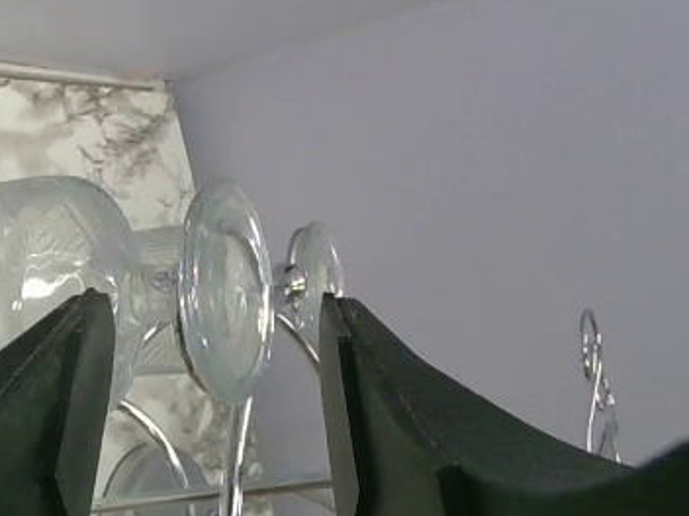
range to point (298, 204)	79 cm
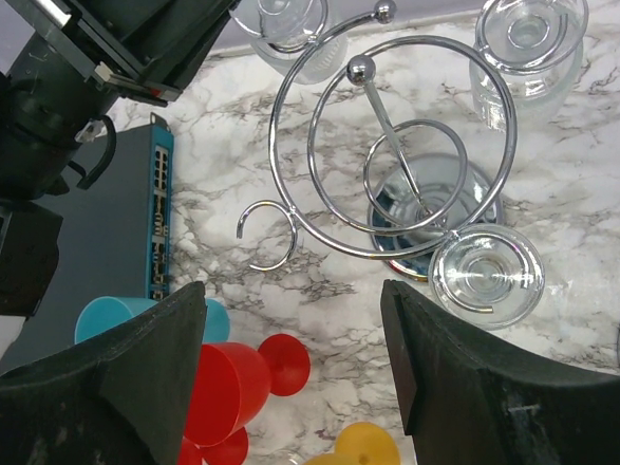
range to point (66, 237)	62 cm
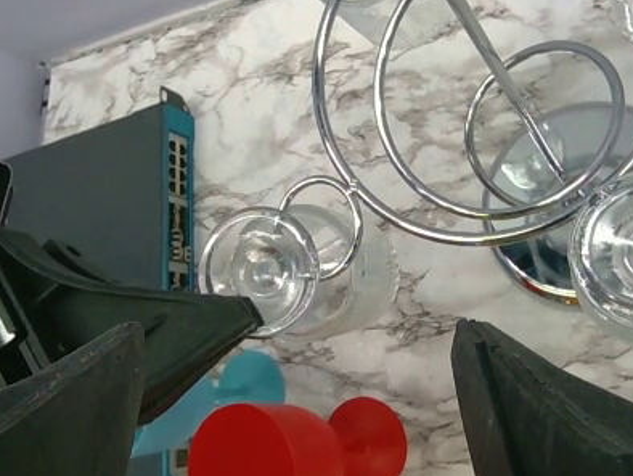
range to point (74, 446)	11 cm
